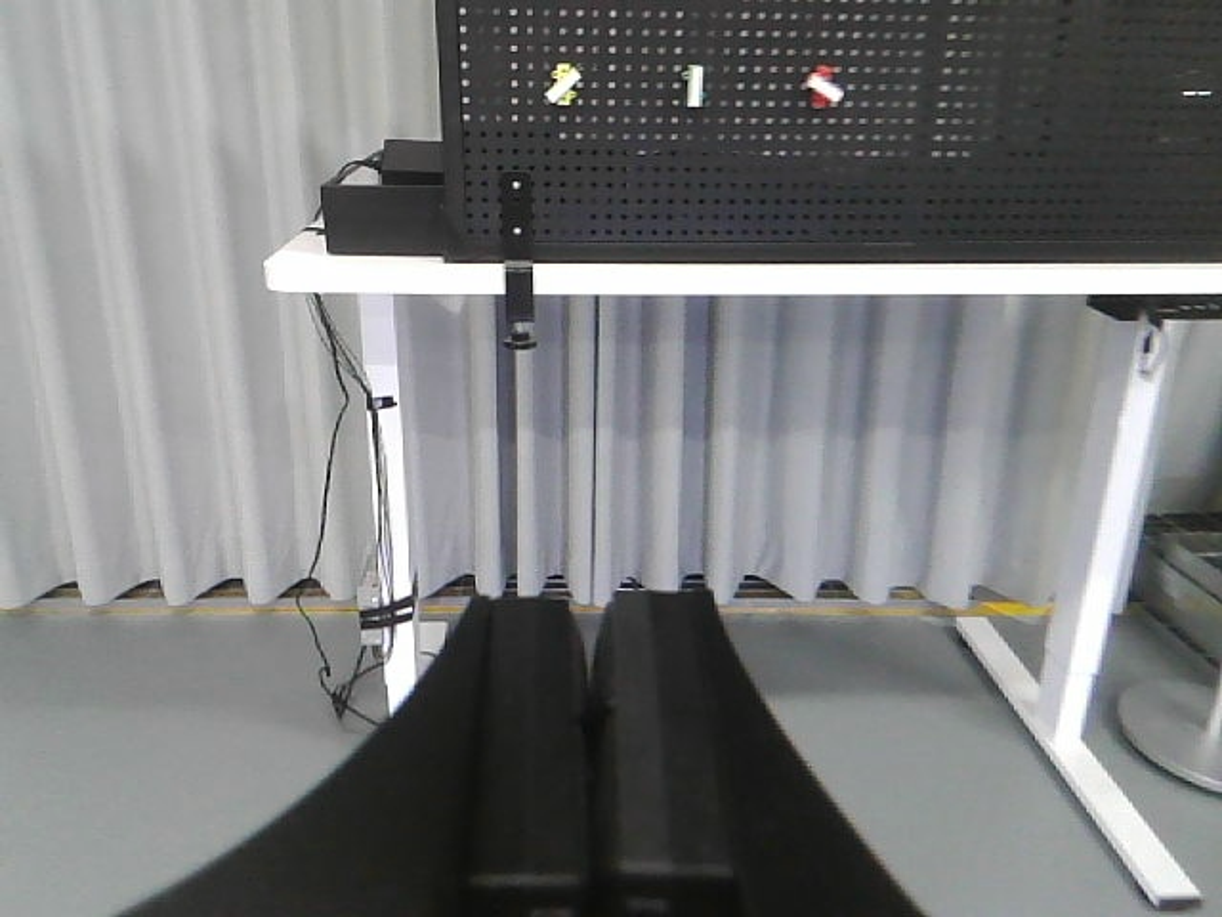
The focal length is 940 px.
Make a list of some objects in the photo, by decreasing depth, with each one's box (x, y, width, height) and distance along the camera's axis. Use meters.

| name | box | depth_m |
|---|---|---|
| gray metal round base | [1119, 680, 103, 113] | 1.578 |
| white object | [957, 617, 244, 292] | 1.374 |
| white object | [1039, 323, 143, 418] | 1.340 |
| white object | [359, 294, 57, 419] | 1.238 |
| black box | [321, 139, 128, 117] | 0.993 |
| white object | [263, 233, 959, 63] | 0.976 |
| black pegboard | [437, 0, 785, 260] | 0.946 |
| white object | [804, 73, 42, 32] | 0.931 |
| white object | [684, 65, 21, 42] | 0.919 |
| white object | [544, 67, 38, 38] | 0.918 |

